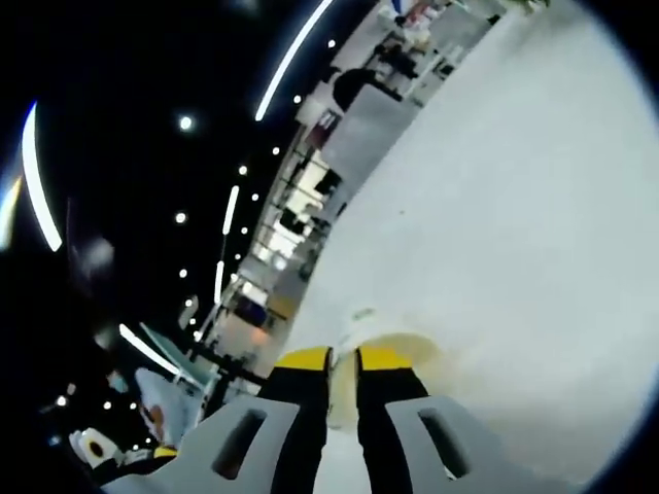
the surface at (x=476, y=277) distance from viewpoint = 136 mm
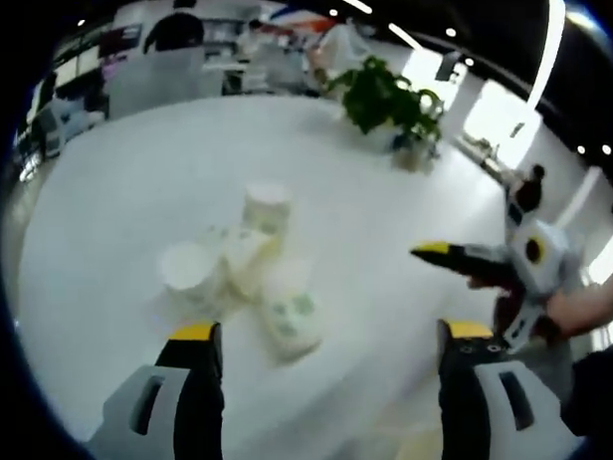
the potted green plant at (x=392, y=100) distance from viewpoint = 474 mm
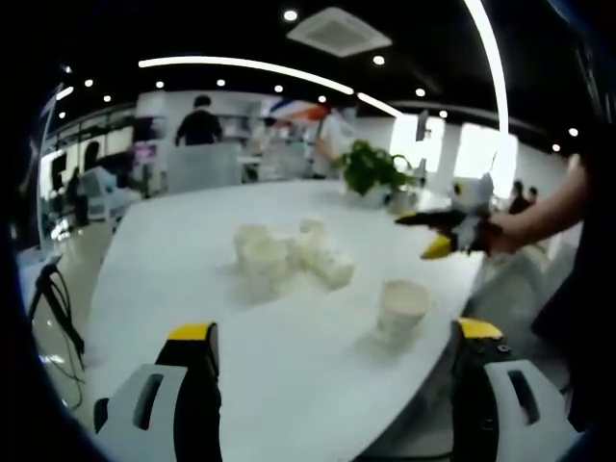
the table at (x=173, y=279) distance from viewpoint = 313 mm
